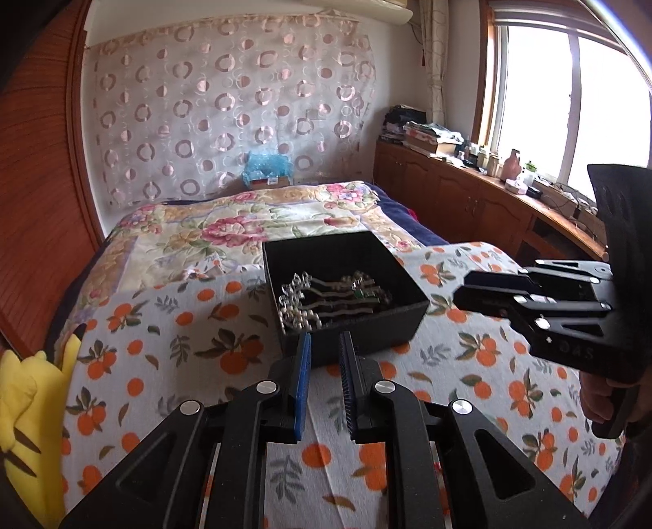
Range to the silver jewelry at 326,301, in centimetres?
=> It's 24.3 centimetres away.
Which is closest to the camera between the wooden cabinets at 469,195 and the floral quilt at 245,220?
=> The floral quilt is nearer the lens.
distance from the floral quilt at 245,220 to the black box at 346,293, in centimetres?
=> Roughly 91.3 centimetres.
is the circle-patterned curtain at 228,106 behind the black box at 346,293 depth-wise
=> Yes.
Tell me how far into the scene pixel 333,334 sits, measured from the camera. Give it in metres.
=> About 0.180 metres.
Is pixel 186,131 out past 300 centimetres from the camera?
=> No.
